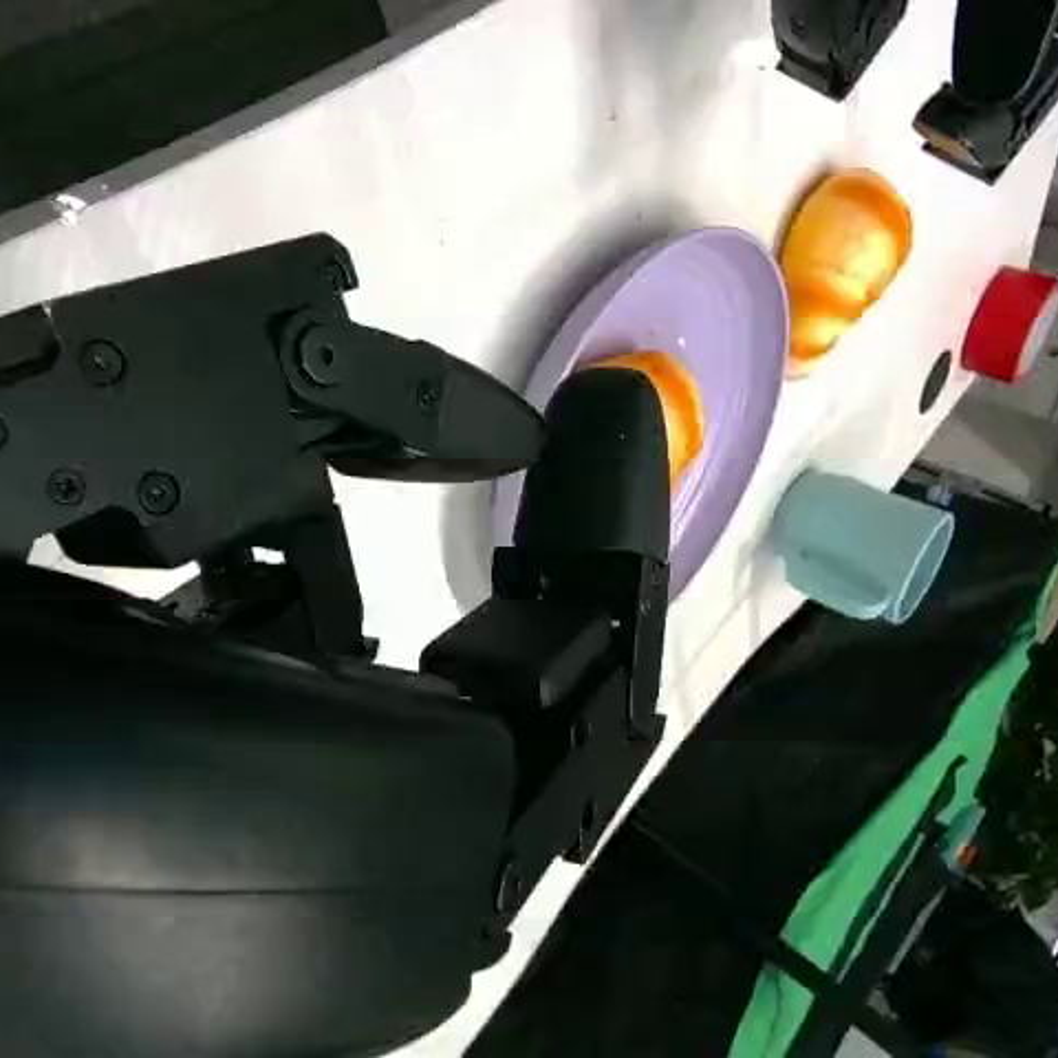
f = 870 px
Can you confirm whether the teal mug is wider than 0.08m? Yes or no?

Yes.

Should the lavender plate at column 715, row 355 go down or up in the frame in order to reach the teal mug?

Down.

